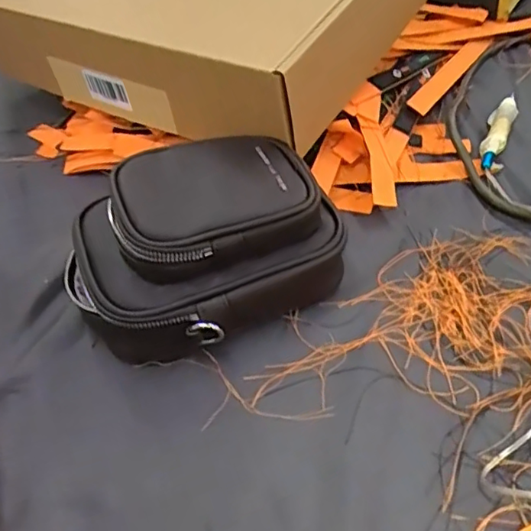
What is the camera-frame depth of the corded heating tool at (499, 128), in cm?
53.8
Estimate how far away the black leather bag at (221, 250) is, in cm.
39.1
